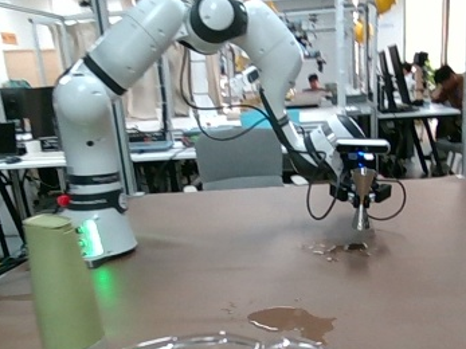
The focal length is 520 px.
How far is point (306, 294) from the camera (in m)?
0.91
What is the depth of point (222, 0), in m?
1.13
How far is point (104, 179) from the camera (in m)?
1.11
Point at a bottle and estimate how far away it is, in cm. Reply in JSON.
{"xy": [67, 310], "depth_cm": 58.5}
